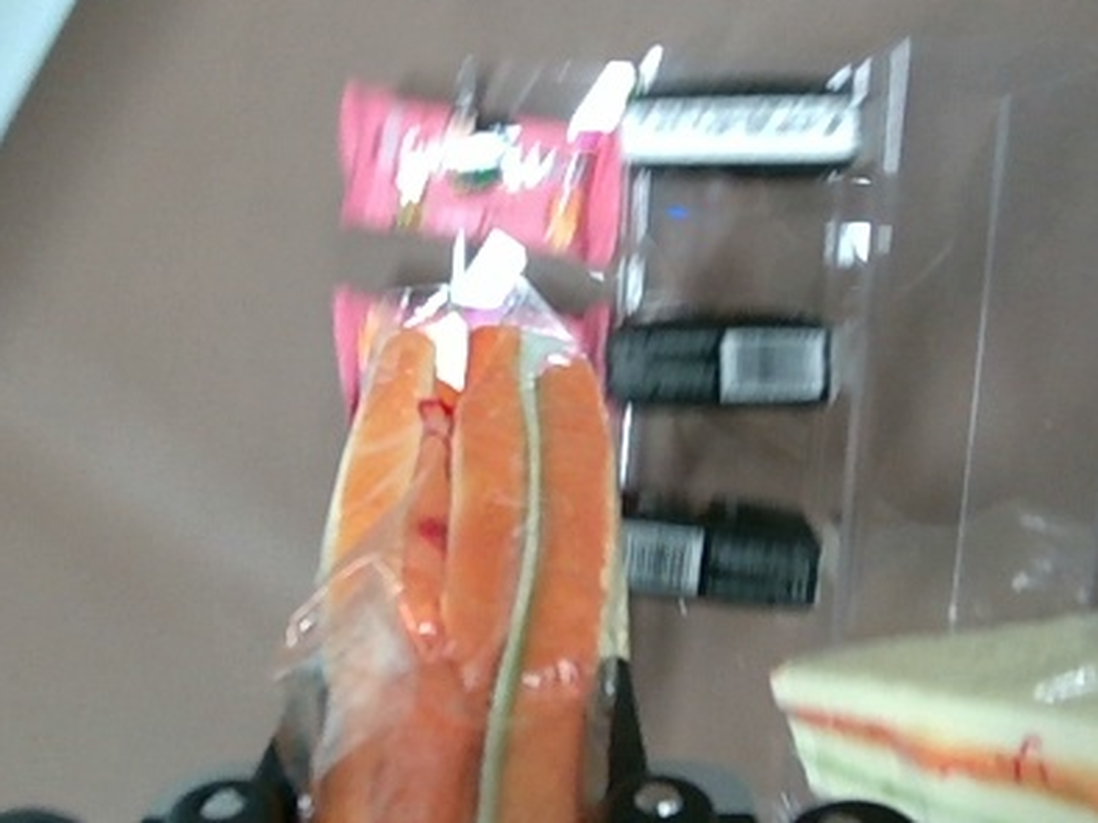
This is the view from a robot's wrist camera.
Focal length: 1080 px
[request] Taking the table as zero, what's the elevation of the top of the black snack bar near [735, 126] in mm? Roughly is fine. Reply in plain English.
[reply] It reaches 146 millimeters.
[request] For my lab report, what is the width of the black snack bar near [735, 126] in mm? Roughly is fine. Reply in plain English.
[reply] Around 28 millimeters, I'd say.
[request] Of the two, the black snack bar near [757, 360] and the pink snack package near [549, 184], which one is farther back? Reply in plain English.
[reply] Probably the pink snack package.
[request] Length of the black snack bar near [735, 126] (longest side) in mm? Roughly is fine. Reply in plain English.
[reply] Looks like 74 millimeters.
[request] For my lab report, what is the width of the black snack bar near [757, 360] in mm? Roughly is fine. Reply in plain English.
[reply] It's about 27 millimeters across.
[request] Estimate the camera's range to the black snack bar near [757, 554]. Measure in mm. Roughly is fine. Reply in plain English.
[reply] Depth: 357 millimeters.
